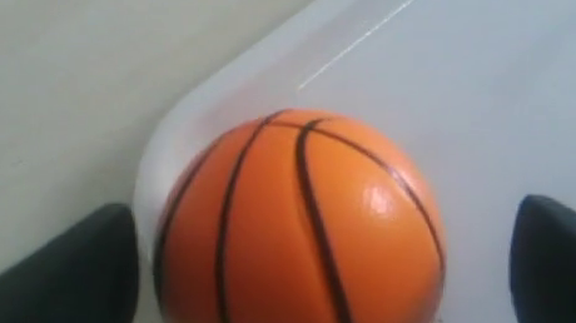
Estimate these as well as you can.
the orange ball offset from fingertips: 0.2 inches left / 0.4 inches up / 0.5 inches back
